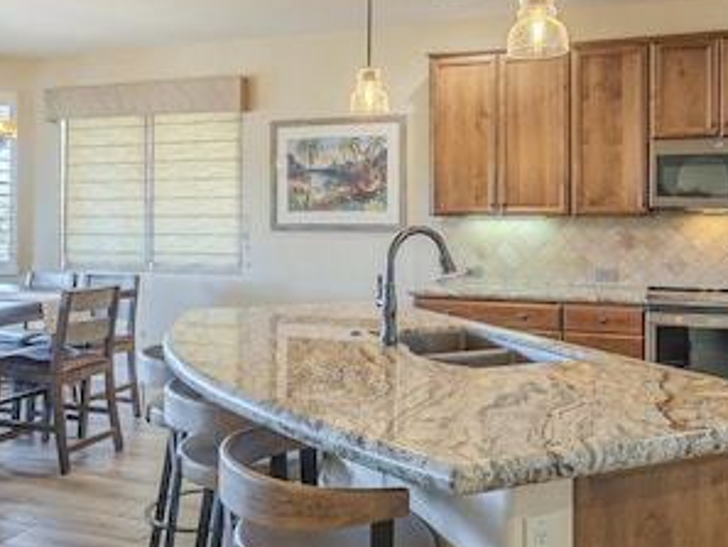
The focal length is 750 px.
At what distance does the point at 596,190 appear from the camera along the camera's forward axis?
4501 mm

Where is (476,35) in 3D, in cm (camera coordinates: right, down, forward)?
(78, -164, 504)

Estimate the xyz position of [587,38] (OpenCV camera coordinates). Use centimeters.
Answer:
(144, -153, 474)

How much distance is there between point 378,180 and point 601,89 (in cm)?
163

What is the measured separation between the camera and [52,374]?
4027 millimetres

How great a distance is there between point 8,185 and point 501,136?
13.5ft

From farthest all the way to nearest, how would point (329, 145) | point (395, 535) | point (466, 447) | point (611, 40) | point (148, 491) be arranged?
point (329, 145) > point (611, 40) > point (148, 491) > point (395, 535) > point (466, 447)

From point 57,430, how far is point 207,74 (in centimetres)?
295

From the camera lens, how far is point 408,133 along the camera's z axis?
5.21 meters

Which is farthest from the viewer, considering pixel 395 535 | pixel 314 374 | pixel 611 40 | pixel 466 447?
pixel 611 40

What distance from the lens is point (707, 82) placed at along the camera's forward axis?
13.9 ft

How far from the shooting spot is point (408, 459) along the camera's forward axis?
1328 millimetres

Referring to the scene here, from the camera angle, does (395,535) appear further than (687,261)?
No

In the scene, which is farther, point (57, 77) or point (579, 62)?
point (57, 77)

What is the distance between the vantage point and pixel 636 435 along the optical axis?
56.1 inches

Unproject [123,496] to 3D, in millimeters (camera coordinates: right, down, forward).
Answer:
(-1142, 1051, 3678)

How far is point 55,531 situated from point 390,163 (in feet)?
10.2

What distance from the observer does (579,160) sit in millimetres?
4519

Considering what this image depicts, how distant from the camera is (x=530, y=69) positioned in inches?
180

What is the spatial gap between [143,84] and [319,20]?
1.67 meters

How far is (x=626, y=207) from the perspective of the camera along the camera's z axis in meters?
4.44

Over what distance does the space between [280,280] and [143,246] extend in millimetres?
1248

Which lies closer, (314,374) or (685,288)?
(314,374)
